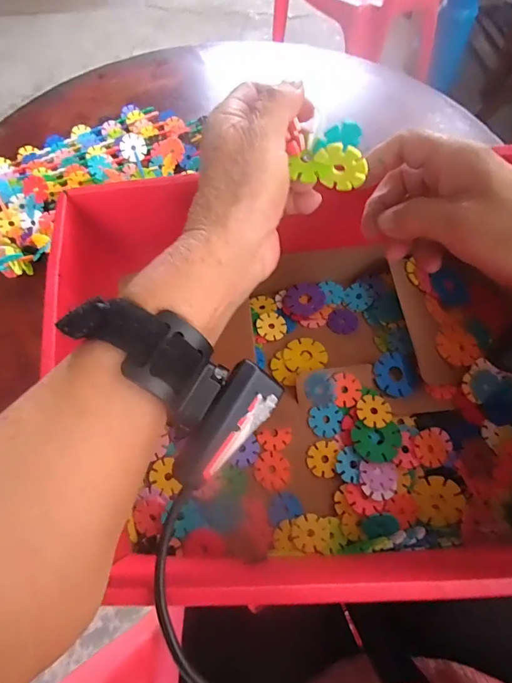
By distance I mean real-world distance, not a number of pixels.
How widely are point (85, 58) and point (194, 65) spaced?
3.827 ft

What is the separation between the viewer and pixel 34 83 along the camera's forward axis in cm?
145.9

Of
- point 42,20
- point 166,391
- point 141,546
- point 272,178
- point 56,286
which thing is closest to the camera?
point 166,391

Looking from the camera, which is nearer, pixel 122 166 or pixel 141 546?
pixel 141 546

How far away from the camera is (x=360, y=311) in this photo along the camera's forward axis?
1.439 ft

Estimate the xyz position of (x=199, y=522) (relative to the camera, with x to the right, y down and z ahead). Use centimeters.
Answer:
(-4.8, 15.5, 35.1)

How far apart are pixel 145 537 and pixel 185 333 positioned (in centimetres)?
23.8

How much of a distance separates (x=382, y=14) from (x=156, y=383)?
123.3cm

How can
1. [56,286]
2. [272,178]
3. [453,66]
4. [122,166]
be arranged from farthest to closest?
[453,66] > [122,166] > [56,286] > [272,178]

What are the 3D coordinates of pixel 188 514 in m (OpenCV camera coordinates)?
(-0.058, 0.147, 0.350)

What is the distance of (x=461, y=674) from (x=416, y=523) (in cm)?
11.9

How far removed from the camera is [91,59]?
1.542 m

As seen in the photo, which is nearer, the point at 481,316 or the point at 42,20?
the point at 481,316

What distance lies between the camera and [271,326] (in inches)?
17.03

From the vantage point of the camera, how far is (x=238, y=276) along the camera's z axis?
205 millimetres

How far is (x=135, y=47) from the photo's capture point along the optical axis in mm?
1604

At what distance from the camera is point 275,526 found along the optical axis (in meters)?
0.356

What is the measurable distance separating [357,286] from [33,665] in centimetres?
39.6

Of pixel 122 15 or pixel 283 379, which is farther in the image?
pixel 122 15

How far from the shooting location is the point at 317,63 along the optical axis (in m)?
0.674

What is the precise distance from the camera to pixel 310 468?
371 millimetres

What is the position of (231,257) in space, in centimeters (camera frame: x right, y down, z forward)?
(-1.2, -4.0, 19.7)

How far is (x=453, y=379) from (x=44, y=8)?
7.186 ft
